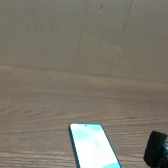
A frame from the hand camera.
Question: Find: distance between gripper tips and the phone at column 94, row 152. In millimetres, please. Roughly is fine. Return JSON.
Answer: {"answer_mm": 234}

